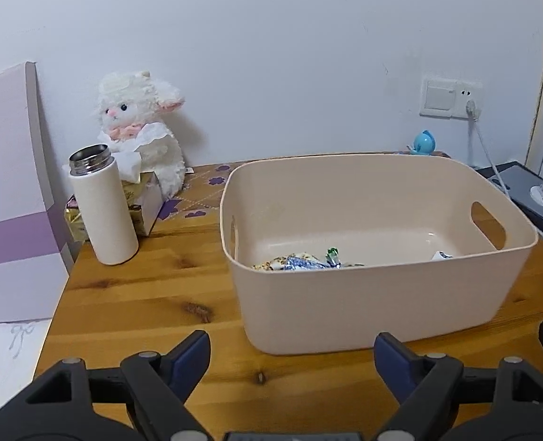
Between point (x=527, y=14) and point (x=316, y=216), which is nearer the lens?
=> Point (x=316, y=216).
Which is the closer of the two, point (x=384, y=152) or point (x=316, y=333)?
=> Point (x=316, y=333).
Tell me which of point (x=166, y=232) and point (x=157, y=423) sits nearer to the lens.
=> Point (x=157, y=423).
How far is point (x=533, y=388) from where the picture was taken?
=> 0.068 metres.
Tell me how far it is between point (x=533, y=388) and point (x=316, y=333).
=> 0.228 metres.
